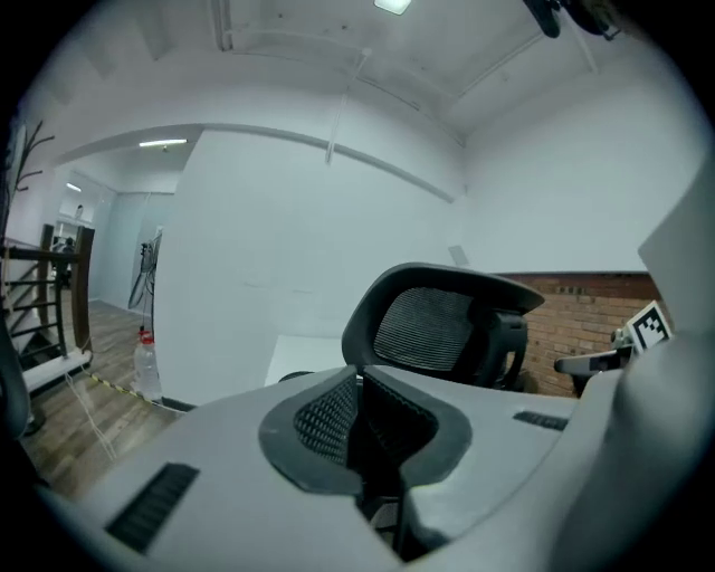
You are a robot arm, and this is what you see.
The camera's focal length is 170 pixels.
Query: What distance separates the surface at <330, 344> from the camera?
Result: 1013 mm
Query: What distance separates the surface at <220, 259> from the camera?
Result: 886 mm
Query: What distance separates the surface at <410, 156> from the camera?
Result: 1275 mm
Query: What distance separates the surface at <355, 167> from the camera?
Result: 1147 mm
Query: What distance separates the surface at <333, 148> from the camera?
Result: 1061 mm
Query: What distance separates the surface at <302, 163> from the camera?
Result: 1016 mm
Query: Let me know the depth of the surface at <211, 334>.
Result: 875 mm
